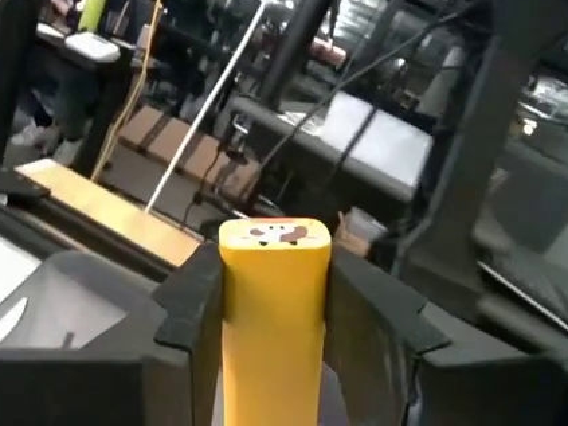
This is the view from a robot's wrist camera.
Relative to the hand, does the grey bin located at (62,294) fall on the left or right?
left
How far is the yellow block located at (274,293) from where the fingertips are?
1.6cm
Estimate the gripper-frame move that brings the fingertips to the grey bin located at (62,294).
11.1cm left / 10.2cm down / 13.9cm forward
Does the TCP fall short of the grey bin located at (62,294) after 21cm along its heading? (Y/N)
N
